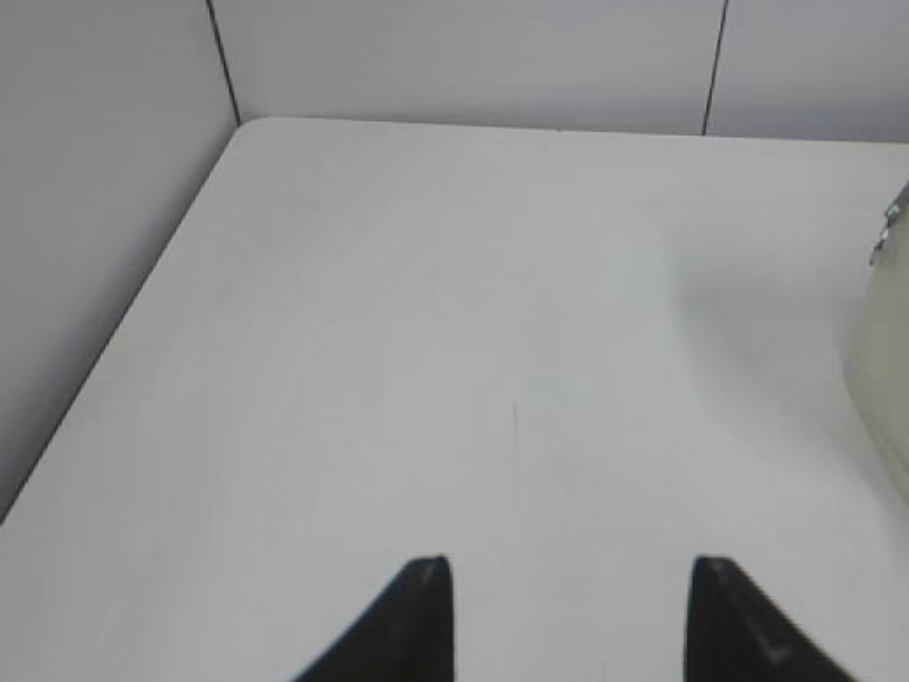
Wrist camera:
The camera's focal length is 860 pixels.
[request] How far should I advance the hand so its fingertips are level with the small silver slider at [897, 212]?
[reply] 34.3cm
[request] To grab the small silver slider at [897, 212], do I steer left or right?
[reply] right
